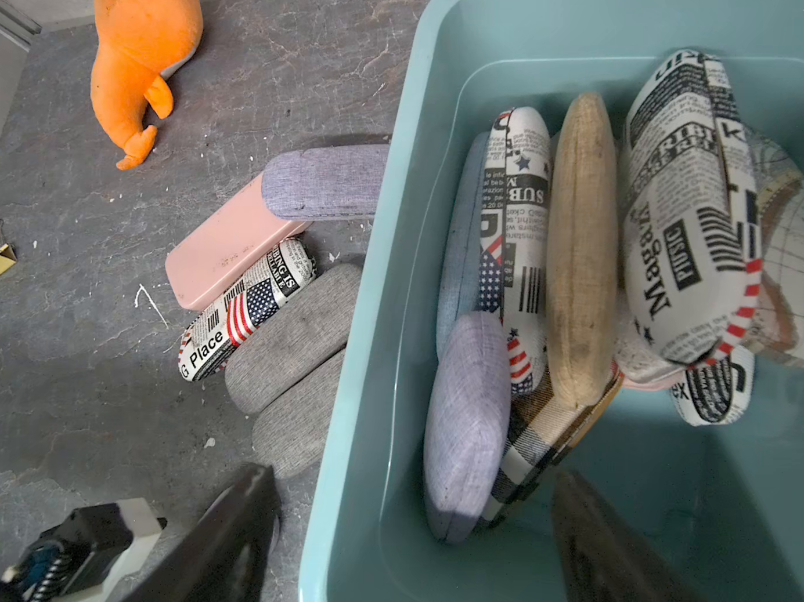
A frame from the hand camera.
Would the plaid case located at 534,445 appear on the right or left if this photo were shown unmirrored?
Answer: right
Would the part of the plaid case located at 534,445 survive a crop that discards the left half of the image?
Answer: yes
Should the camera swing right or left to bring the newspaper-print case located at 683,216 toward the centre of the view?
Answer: right
